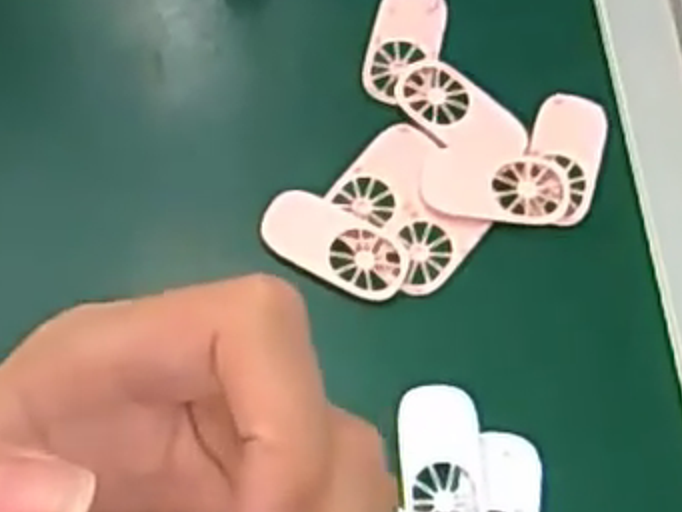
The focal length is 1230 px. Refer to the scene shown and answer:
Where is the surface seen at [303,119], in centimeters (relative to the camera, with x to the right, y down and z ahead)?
(-1.6, -5.6, 50.1)

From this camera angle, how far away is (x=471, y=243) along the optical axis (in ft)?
1.60

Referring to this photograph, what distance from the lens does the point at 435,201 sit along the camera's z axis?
489 millimetres

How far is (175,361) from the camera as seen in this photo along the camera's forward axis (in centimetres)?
21.6

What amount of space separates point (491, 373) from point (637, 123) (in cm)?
12.0

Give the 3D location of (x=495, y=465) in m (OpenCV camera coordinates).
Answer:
(0.055, 0.075, 0.455)

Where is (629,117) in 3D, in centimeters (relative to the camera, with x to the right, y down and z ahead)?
(11.5, -5.6, 50.0)

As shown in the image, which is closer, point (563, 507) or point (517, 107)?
point (563, 507)

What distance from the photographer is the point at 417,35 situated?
519 millimetres

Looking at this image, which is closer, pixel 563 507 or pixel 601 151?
pixel 563 507

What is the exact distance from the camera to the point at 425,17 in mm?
521

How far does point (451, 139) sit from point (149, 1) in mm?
142

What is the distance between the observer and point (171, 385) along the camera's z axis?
22.3 cm

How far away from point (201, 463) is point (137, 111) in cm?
28.1

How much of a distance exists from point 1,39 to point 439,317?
8.38 inches

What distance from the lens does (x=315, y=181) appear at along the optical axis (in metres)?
0.49

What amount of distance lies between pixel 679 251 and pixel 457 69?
0.12 metres

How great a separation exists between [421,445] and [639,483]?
81 millimetres

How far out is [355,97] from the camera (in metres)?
0.51

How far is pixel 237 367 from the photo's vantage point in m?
0.21
